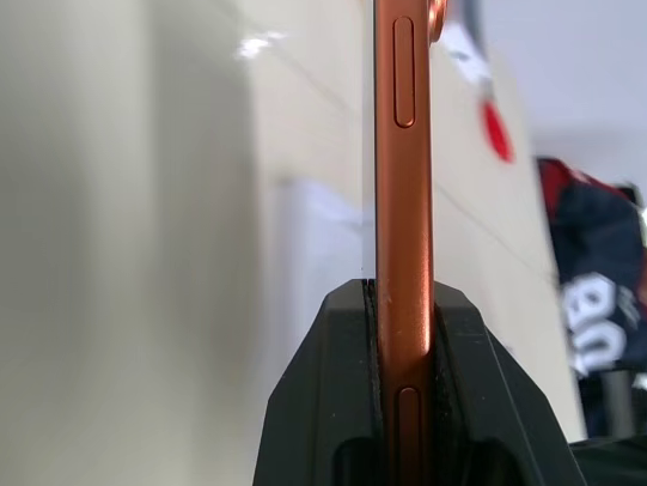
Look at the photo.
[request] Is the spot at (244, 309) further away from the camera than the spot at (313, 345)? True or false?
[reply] True.
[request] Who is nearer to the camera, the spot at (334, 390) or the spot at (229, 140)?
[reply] That would be the spot at (334, 390).
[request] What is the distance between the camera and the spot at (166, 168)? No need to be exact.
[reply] I'd say 19 centimetres.
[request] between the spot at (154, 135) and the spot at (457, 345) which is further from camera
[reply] the spot at (154, 135)
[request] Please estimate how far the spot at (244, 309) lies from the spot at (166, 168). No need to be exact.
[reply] Estimated: 7 centimetres.
